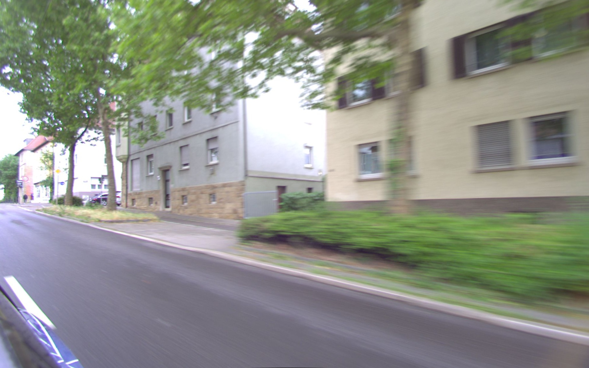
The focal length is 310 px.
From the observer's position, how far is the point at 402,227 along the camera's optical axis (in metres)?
4.91

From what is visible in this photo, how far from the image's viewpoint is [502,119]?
911 cm

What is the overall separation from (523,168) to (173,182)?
20.0m

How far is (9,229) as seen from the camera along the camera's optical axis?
40.2 ft

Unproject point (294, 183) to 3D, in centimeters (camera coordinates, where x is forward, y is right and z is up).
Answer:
(2031, 30, -3)

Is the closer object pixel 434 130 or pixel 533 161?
pixel 533 161

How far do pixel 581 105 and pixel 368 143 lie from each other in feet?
20.0

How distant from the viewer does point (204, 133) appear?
19.5 meters

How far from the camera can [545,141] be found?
29.0 ft

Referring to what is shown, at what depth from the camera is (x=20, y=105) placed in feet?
63.6

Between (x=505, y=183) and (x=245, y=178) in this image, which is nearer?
(x=505, y=183)

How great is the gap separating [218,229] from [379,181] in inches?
260

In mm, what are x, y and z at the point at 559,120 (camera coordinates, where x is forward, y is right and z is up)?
(8645, 7617, 1700)

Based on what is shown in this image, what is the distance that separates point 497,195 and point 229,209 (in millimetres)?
12771

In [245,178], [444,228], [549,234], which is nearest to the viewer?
[549,234]

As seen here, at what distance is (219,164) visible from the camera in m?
18.3

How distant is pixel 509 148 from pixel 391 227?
664 centimetres

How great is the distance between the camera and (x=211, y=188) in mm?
18784

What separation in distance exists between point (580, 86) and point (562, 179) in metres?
2.39

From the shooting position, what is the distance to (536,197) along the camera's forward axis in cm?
855

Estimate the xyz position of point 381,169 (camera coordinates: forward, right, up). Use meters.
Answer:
(11.67, 3.49, 0.49)

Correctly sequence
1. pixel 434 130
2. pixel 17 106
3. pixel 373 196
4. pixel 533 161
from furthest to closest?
pixel 17 106 → pixel 373 196 → pixel 434 130 → pixel 533 161

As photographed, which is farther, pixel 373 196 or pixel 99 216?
pixel 99 216
